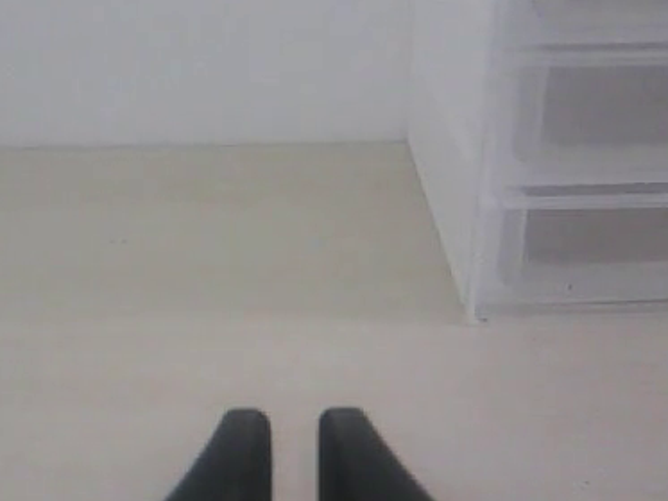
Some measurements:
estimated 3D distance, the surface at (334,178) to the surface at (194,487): 54.6 cm
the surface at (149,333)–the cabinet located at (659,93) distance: 27.9 cm
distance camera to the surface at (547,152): 44.2 cm
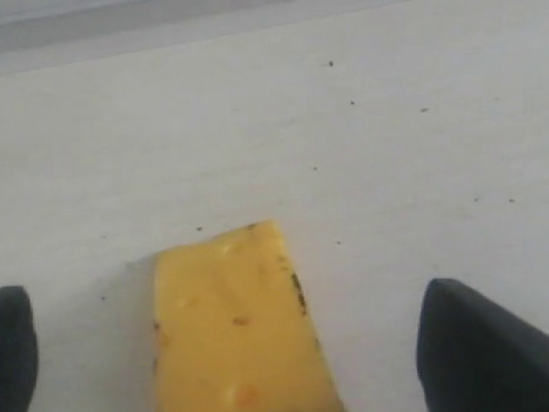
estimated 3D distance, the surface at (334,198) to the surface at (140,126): 6.1 cm
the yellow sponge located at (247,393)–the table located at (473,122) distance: 10.9 cm
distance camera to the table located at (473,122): 17.3 cm
